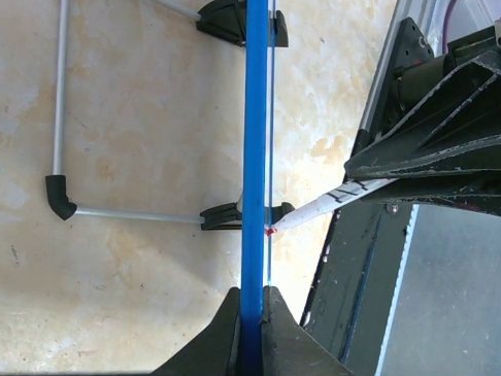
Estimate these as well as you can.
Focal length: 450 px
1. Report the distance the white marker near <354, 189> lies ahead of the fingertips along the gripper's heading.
Approx. 3.6 inches
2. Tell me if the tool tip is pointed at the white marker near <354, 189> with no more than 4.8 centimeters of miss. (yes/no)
No
